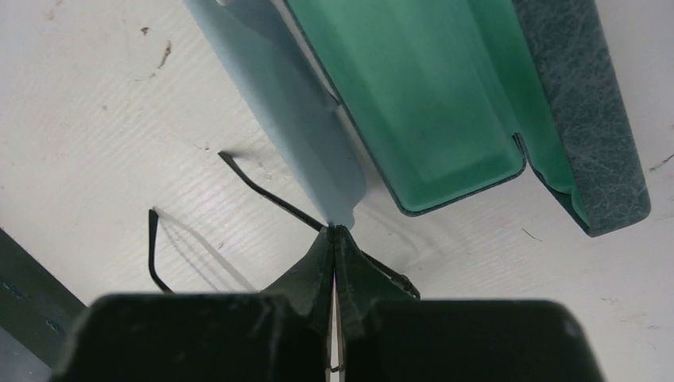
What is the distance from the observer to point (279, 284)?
8.5 centimetres

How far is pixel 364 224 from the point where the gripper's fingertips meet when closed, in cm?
6.6

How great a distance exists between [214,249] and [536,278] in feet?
0.70

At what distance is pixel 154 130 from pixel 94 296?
0.18 meters

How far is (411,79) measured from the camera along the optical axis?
17.1cm

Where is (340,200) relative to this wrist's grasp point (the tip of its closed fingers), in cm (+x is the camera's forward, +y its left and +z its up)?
(1.5, -0.4, 1.4)

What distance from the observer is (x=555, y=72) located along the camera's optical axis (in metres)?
0.09

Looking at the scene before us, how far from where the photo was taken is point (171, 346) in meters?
0.03

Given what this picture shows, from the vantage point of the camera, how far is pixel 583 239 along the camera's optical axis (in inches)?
7.43

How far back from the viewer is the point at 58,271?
29.5cm

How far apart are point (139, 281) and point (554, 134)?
0.30 meters

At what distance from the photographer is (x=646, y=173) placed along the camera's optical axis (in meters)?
0.17

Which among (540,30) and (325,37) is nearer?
(540,30)

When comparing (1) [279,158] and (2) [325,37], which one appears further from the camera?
(1) [279,158]

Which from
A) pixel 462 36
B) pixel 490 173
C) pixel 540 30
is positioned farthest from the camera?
pixel 490 173

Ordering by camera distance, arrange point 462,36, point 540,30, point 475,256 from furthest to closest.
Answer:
point 475,256 > point 462,36 > point 540,30

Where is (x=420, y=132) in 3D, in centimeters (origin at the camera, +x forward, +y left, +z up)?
(18.1, -4.6, 3.1)

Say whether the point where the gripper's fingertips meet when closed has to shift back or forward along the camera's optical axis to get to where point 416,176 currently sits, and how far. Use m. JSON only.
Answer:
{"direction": "forward", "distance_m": 0.042}

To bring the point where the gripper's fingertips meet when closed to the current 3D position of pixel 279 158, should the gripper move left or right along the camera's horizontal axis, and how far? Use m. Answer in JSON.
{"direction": "left", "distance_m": 0.032}

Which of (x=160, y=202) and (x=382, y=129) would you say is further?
(x=160, y=202)

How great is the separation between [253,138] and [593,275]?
21.5 centimetres

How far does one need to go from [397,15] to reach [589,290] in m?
0.19

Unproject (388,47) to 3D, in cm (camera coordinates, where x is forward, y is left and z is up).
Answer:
(16.7, -2.6, 7.1)

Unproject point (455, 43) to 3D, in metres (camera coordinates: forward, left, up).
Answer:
(0.161, -0.057, 0.070)

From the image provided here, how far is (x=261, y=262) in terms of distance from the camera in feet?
0.81

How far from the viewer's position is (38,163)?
9.81 inches
